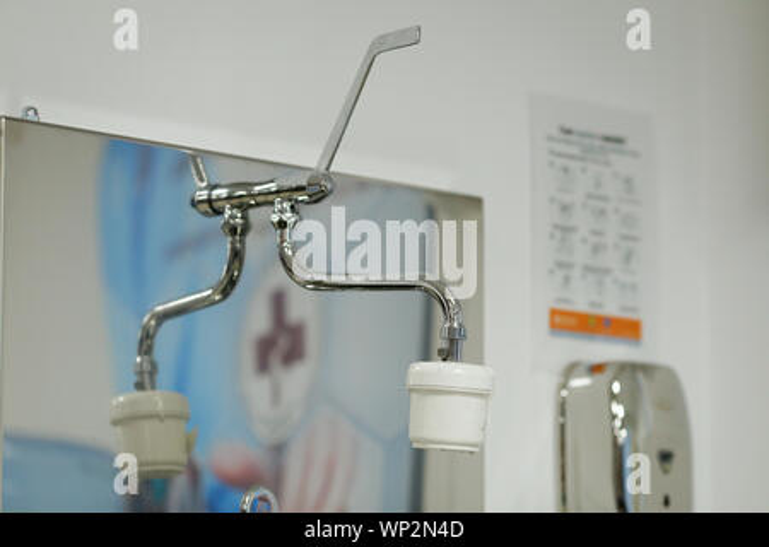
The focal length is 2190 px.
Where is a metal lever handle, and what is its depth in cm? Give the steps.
Position in the image: (358, 88)
Opposite edges: (316, 170), (414, 26)
Span in pixels = √((414 - 316)² + (170 - 26)²) = 174 px
Real span ≈ 14.3 cm
Depth = focal length × real span / span in pixels = 2190 × 14.3 / 174 = 180.0 cm
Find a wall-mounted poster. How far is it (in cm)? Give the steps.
Position in the image: (590, 231)
Opposite edges: (587, 105), (593, 358)
Span in pixels = √((593 - 587)² + (358 - 105)²) = 253 px
Real span ≈ 26.7 cm
Depth = focal length × real span / span in pixels = 2190 × 26.7 / 253 = 231.1 cm
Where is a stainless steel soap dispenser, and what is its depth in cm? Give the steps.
Position in the image: (622, 440)
Opposite edges: (605, 363), (639, 511)
Span in pixels = √((639 - 605)² + (511 - 363)²) = 152 px
Real span ≈ 15.6 cm
Depth = focal length × real span / span in pixels = 2190 × 15.6 / 152 = 224.8 cm
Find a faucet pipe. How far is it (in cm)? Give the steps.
Position in the image: (349, 282)
Opposite edges: (270, 221), (465, 332)
Span in pixels = √((465 - 270)² + (332 - 221)²) = 224 px
Real span ≈ 18.6 cm
Depth = focal length × real span / span in pixels = 2190 × 18.6 / 224 = 181.8 cm
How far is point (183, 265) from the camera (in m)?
2.002
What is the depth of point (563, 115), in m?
2.301
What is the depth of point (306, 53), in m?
2.109
